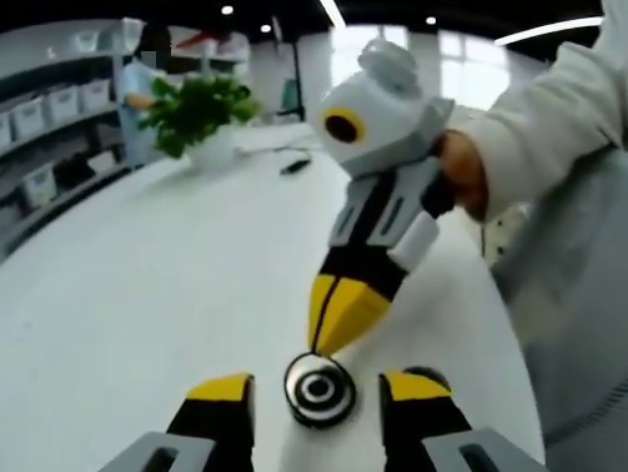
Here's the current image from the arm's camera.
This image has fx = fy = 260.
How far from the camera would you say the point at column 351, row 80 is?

14.0 cm

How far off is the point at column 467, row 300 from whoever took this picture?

21.9 cm

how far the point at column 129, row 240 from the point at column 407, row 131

45.7 cm

